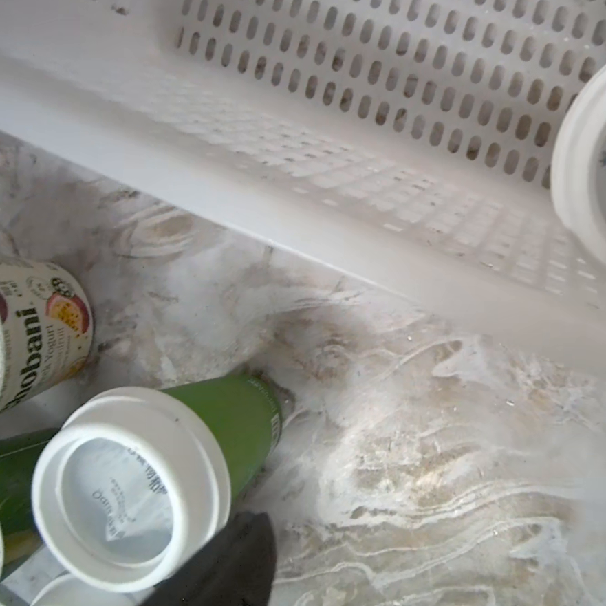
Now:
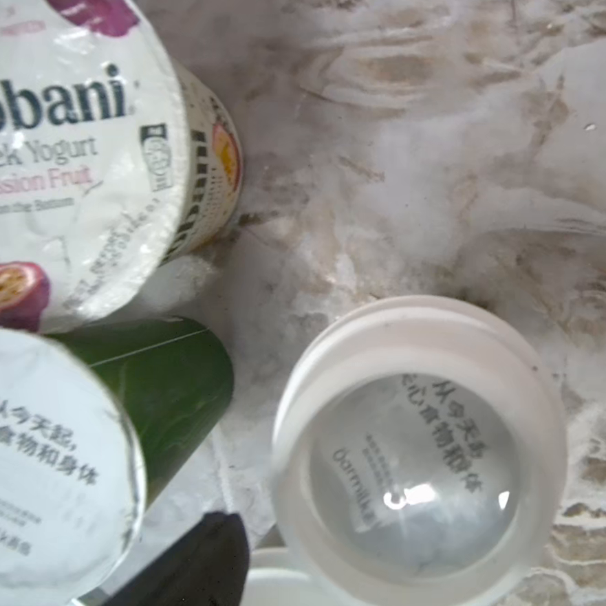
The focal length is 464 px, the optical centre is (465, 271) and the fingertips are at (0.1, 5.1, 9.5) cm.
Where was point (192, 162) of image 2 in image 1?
[14, 332]
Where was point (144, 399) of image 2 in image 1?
[8, 481]
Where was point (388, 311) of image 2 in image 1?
[97, 400]
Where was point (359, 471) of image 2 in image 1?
[111, 503]
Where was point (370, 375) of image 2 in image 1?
[75, 445]
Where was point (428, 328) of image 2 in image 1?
[106, 409]
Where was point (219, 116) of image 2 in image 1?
[58, 289]
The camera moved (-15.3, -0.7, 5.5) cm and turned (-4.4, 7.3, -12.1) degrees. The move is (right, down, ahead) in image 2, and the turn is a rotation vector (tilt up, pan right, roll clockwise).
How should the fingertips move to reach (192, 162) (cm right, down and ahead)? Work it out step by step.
Match in image 1: (14, 332)
Lens distortion: small
Without the rotation = (14, 332) rotated by (4.4, -7.3, 12.1) degrees = (-118, 186)
Disparity in x = -118 - 192 = -310 px
Pixels from centre = -118 - 465 = -583 px
Depth = (focal length * move right - pixels from centre * move ahead) / disparity = (464 * (-15.3) - (-583) * 5.5) / (-310) = (-7099.2 - (-3206.5)) / (-310) = -3892.7 / (-310) = 12.6 cm
Right of the camera ≈ -7.5 cm
Down from the camera ≈ -2.7 cm
From the fingertips = (right, down, depth) - fingertips = (-7.5, -2.7, 12.6) - (0.1, 5.1, 9.5) = (-7.6, -7.8, 3.1) cm
Between the fingers? no
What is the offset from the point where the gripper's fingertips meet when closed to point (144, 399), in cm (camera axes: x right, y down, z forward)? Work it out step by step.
Match in image 1: (8, 481)
Lens distortion: small
Without the rotation = (8, 481) rotated by (4.4, -7.3, 12.1) degrees = (-148, 350)
Disparity in x = -148 - 144 = -292 px
Pixels from centre = -148 - 465 = -613 px
Depth = (focal length * move right - pixels from centre * move ahead) / disparity = (464 * (-15.3) - (-613) * 5.5) / (-292) = (-7099.2 - (-3371.5)) / (-292) = -3727.7 / (-292) = 12.8 cm
Right of the camera ≈ -8.9 cm
Down from the camera ≈ 3.3 cm
From the fingertips = (right, down, depth) - fingertips = (-8.9, 3.3, 12.8) - (0.1, 5.1, 9.5) = (-9.0, -1.8, 3.3) cm
Between the fingers? no
